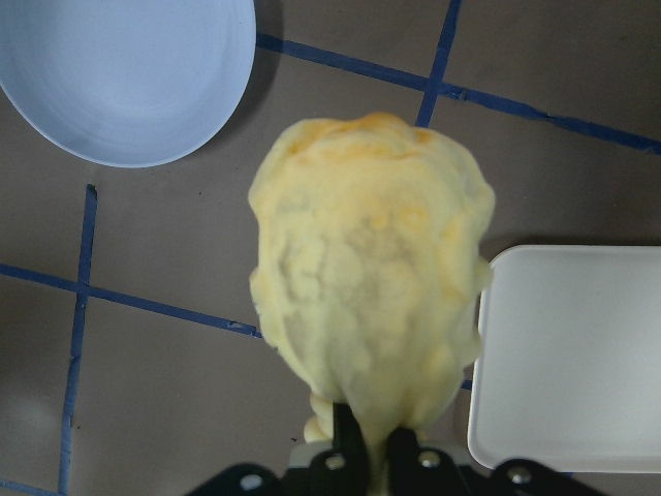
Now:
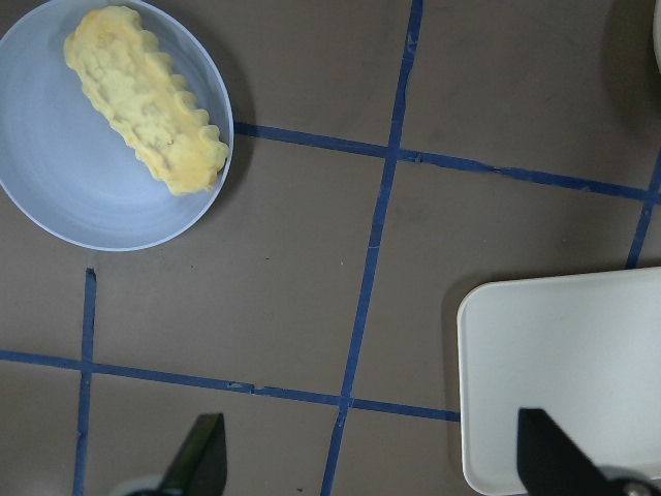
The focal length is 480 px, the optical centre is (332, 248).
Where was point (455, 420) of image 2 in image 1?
[467, 387]
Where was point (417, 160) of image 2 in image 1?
[461, 97]
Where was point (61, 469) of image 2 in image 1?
[52, 391]
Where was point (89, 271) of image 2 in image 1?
[90, 187]
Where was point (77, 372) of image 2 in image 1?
[73, 294]
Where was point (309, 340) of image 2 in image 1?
hidden
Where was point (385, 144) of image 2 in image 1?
[427, 75]
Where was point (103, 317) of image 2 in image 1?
[103, 239]
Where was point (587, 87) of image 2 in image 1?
out of view
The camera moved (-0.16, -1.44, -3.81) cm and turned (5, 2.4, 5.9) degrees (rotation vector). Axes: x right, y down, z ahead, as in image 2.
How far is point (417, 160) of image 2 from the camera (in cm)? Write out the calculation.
Match in image 1: (461, 97)
Lens distortion: small
Corrected for the turn = (461, 97) rotated by (-5, -2.4, -5.9) degrees = (423, 132)
Disparity in y = 132 − 160 = -28 px
Pixels from centre = 132 − 248 = -116 px
Depth = (focal length × move down − pixels from centre × move ahead) / disparity = (480 × (-1.44) − (-116) × (-3.81)) / (-28) = (-691.2 − 441.96) / (-28) = -1133.16 / (-28) = 40.5 cm
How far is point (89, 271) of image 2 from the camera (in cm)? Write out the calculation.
Match in image 1: (90, 187)
Lens distortion: small
Corrected for the turn = (90, 187) rotated by (-5, -2.4, -5.9) degrees = (63, 255)
Disparity in x = 63 − 89 = -26 px
Pixels from centre = 63 − 332 = -269 px
Depth = (focal length × move right − pixels from centre × move ahead) / disparity = (480 × (-0.16) − (-269) × (-3.81)) / (-26) = (-76.8 − 1024.89) / (-26) = -1101.69 / (-26) = 42.4 cm
